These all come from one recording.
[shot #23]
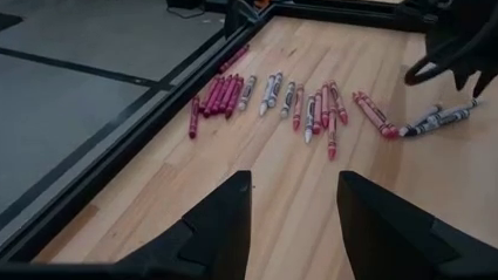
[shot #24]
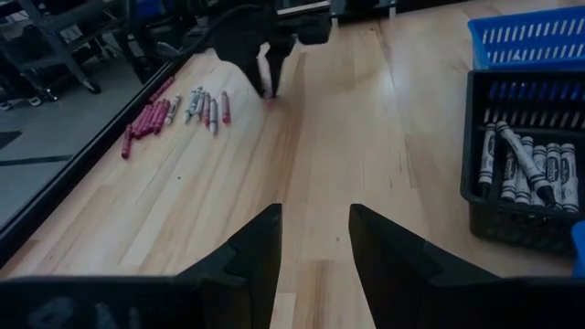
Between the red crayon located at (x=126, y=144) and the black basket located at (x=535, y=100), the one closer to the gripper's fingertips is the black basket.
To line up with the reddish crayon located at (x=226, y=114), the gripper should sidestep left.
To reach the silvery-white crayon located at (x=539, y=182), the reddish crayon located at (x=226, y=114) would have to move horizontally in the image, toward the right.
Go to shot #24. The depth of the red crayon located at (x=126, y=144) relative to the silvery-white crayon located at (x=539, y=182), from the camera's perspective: farther.
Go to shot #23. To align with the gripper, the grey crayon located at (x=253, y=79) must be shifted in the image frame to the right.
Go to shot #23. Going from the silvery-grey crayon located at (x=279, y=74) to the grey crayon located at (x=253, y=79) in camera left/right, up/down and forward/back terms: 4cm left, 1cm down and 0cm forward.
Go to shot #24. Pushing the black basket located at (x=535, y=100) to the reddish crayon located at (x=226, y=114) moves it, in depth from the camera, farther
